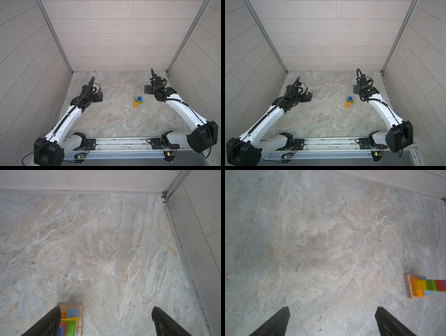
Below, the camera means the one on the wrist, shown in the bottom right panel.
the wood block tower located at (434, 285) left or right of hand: right
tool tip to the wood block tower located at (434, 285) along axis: 0.15 meters
